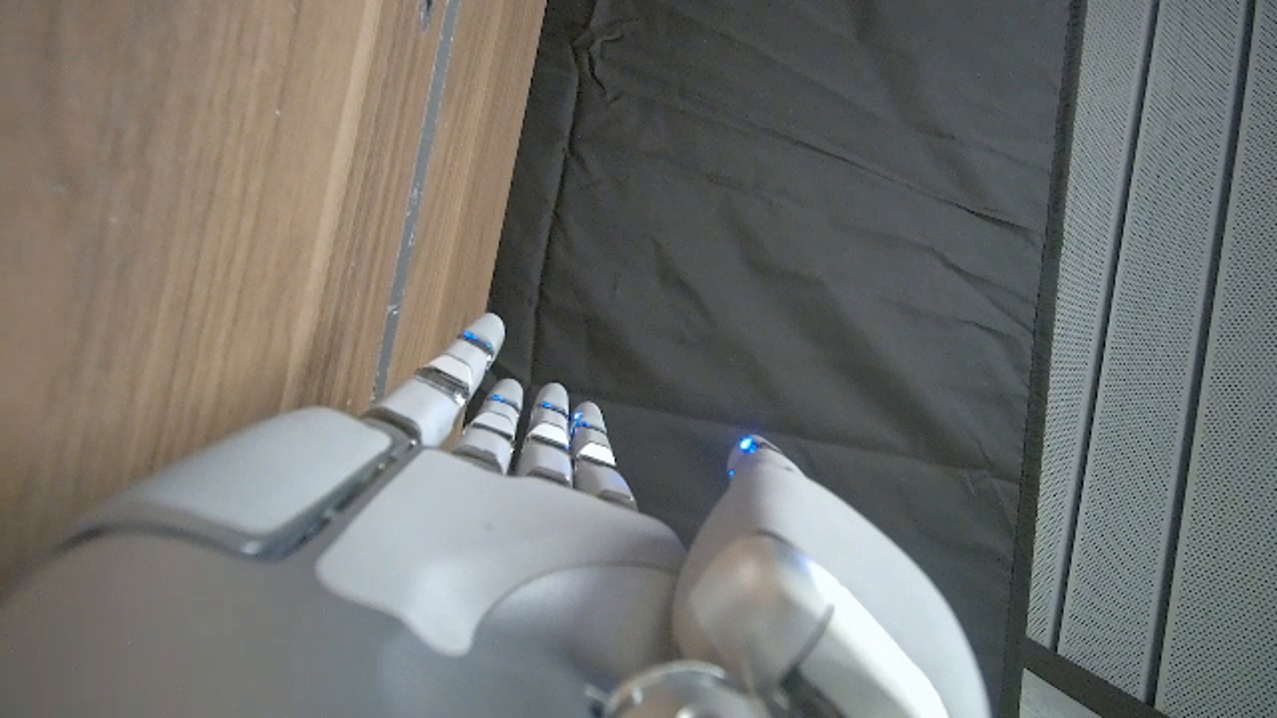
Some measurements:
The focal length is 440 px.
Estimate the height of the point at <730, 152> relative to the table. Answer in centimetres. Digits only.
26.6

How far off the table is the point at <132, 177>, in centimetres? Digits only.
0.0

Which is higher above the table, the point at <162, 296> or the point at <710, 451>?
point at <710, 451>

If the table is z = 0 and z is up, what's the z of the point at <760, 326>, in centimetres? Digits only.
34.7

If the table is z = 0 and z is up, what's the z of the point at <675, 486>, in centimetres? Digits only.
26.7

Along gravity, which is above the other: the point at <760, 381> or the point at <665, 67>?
point at <760, 381>

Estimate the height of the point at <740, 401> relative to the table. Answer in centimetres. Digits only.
33.5

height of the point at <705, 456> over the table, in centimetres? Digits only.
30.0

